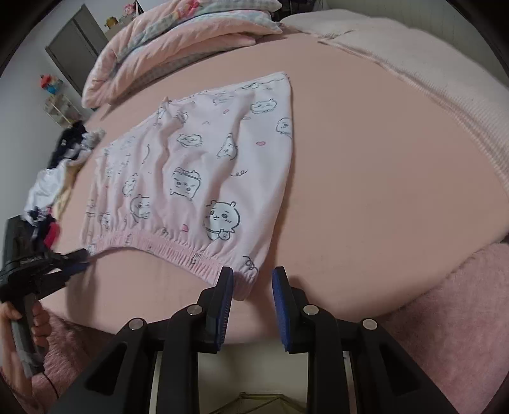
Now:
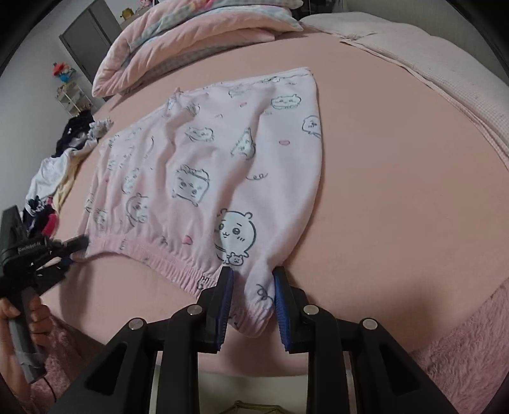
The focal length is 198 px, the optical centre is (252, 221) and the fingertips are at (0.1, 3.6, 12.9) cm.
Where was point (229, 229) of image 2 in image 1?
[218, 214]
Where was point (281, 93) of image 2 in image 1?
[260, 98]
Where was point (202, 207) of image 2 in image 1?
[195, 201]
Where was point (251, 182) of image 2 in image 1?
[234, 178]
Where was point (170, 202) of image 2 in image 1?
[169, 199]
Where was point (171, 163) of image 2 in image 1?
[166, 166]
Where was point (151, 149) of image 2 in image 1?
[147, 156]
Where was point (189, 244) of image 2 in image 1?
[186, 231]
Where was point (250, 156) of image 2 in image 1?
[233, 157]
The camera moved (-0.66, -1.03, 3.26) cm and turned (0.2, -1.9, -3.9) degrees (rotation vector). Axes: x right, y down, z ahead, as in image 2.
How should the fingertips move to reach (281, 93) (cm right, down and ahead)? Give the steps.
Same point in image 1: (260, 98)
Lens distortion: too large to triangulate
Estimated depth ≈ 20.0 cm
Right of the camera ≈ 3.5 cm
Down from the camera ≈ -15.4 cm
Offset = (right, down, depth) − fingertips = (3.5, -15.4, 20.0) − (0.1, 3.6, 12.9) = (3.4, -19.0, 7.1) cm
Is that point where the fingertips would close? no
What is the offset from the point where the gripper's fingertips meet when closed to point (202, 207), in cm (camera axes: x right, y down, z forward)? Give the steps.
Same point in image 1: (195, 201)
Lens distortion: small
Corrected for the turn = (195, 201) rotated by (-0.2, 1.9, 3.9) degrees = (204, 198)
Disparity in y = 198 − 207 = -9 px, too small to triangulate
Estimated depth ≈ 14.8 cm
Right of the camera ≈ -3.9 cm
Down from the camera ≈ -1.0 cm
Offset = (right, down, depth) − fingertips = (-3.9, -1.0, 14.8) − (0.1, 3.6, 12.9) = (-4.0, -4.6, 1.9) cm
Is that point where the fingertips would close? no
